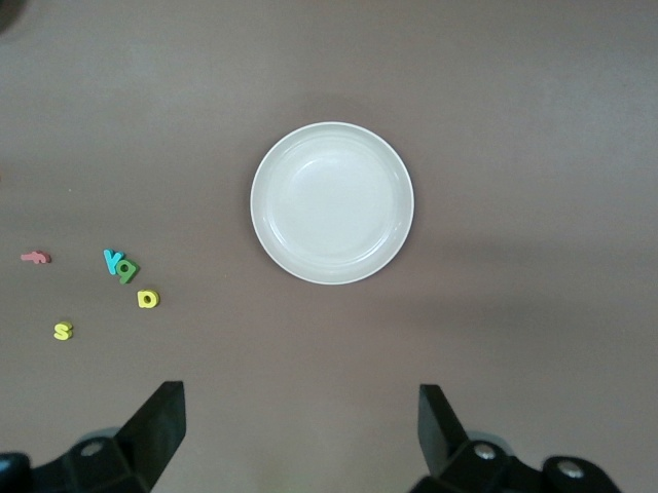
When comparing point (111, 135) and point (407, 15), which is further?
point (111, 135)

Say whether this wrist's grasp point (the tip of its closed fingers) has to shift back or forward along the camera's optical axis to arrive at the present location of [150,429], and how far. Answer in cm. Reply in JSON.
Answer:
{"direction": "back", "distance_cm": 4.3}

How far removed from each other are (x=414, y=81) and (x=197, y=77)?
25.9 centimetres

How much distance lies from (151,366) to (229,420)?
140 millimetres

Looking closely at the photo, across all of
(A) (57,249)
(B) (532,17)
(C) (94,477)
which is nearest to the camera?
(C) (94,477)

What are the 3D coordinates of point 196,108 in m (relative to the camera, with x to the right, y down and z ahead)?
(-0.164, -0.171, 0.483)

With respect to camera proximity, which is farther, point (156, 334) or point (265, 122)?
point (156, 334)

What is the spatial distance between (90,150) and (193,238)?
0.551 feet

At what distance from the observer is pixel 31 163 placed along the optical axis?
50.6 cm

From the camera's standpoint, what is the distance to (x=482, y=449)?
10.4 cm

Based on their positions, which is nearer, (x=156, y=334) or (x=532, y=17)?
(x=532, y=17)

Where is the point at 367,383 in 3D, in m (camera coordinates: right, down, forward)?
(0.051, 0.194, 0.567)

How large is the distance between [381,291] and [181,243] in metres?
0.273

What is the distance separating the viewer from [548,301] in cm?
52.8

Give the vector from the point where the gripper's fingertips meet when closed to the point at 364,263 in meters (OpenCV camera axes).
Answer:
(0.053, -0.040, 0.348)

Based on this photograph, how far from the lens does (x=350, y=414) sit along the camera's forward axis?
0.581m

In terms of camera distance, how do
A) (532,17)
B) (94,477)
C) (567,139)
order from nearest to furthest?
(94,477)
(532,17)
(567,139)

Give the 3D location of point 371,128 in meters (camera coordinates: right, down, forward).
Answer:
(0.049, -0.145, 0.483)

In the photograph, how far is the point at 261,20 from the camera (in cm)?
45.8

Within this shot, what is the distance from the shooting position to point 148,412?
0.125 meters

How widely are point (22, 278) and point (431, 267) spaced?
55.9cm

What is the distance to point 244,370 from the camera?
0.569m

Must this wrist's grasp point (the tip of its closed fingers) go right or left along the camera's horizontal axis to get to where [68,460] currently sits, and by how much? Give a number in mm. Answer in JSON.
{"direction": "left", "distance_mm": 57}

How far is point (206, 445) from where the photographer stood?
604 mm

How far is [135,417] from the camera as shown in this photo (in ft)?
0.400

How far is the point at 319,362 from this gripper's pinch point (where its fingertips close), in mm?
410

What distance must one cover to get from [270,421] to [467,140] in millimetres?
478
